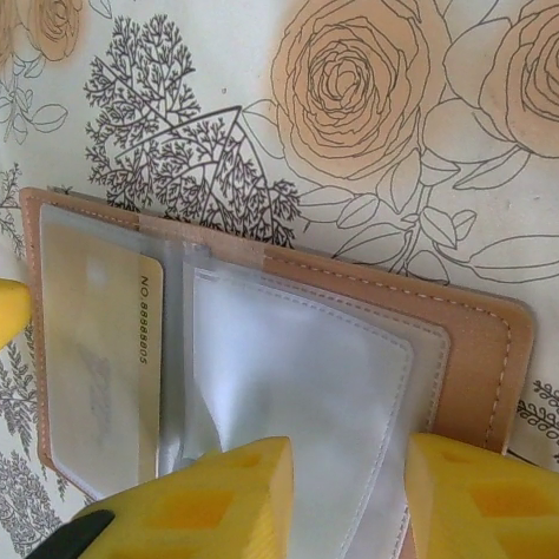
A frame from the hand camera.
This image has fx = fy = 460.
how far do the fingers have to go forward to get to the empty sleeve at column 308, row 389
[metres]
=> 0.016 metres.
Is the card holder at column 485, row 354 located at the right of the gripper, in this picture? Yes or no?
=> Yes.
